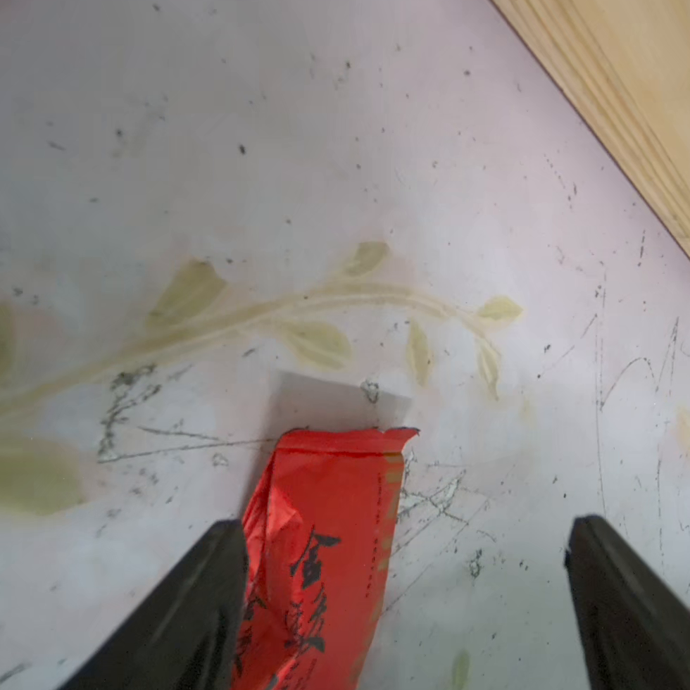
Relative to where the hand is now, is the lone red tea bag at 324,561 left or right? For the lone red tea bag at 324,561, it's left.
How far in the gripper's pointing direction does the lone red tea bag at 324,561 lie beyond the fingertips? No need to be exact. 0.03 m or so.
